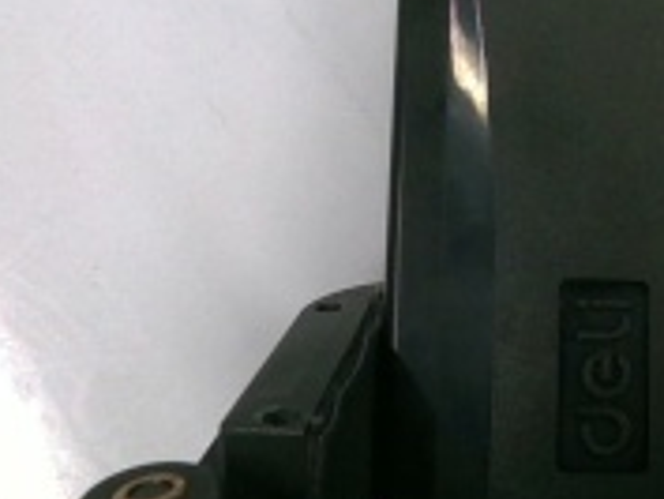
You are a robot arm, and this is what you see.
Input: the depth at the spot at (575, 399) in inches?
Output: 3 inches.
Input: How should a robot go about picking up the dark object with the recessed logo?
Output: Grip it gently by its opposite long sides and check that it is held firmly before lifting.
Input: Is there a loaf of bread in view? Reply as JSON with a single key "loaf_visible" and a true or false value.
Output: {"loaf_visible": false}
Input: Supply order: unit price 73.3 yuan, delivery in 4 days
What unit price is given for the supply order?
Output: 73.3 yuan
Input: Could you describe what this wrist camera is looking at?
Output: A dark object with lettering set into a recessed rectangle fills the right side of the view, with a shiny strip along its edge. A dark gripper part with small holes reaches up from the bottom beside it. The rest of the view is a plain, pale surface.
